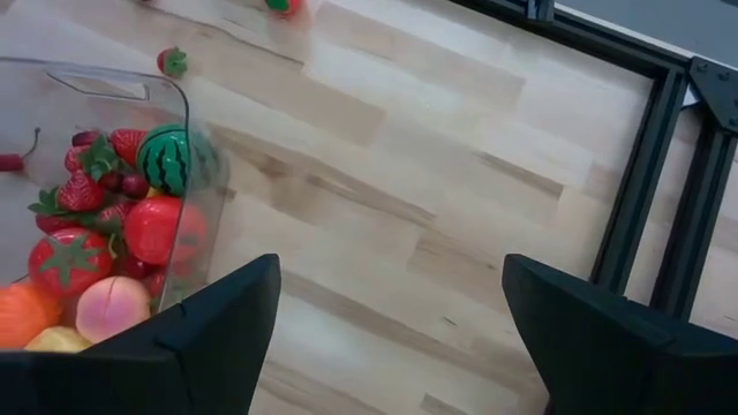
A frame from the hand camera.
**Question:** From the fingertips, how far forward (along the gripper axis) is the red fruit at pixel [81, 195], in cm? Round it. Answer in a sentence.
**Answer:** The red fruit at pixel [81, 195] lies ahead of the gripper tips, along the gripper axis, by 21 centimeters.

**Question:** How far does the striped green melon at pixel [170, 165] sit to either side of the jaws, in cm? Round it. Answer in a sentence.
**Answer:** In the left-right direction, the striped green melon at pixel [170, 165] is displaced from the claw by 17 centimeters to the left.

**Question:** How far is the fingertip position from the peach at pixel [113, 309], in cm? Round it. Answer in a sentence.
**Answer:** Distance from the claw tips to the peach at pixel [113, 309] is estimated at 28 centimeters.

**Question:** Is the red fruit at pixel [81, 195] located on the left relative to the gripper in this image?
**Answer:** yep

